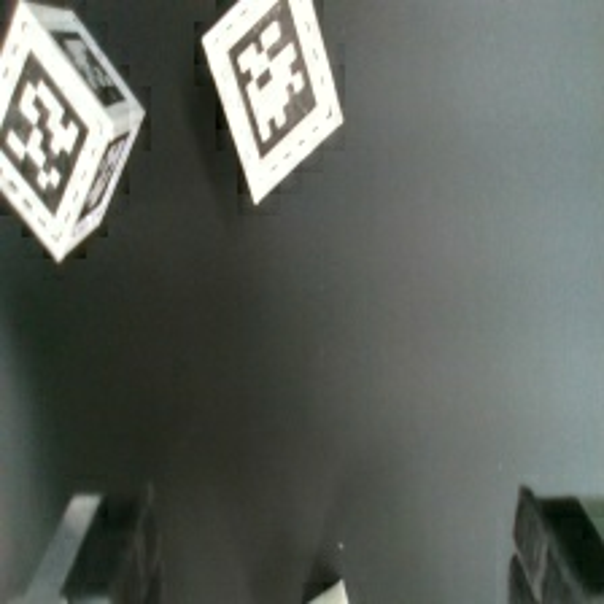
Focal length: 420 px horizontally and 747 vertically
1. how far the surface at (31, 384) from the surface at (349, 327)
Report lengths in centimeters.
approx. 12.8 cm
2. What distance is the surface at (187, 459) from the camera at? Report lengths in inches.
approx. 7.1 in
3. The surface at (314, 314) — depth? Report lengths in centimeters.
approx. 17.2 cm
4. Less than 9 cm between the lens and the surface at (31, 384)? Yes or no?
no
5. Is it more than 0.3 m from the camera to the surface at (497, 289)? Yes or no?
no
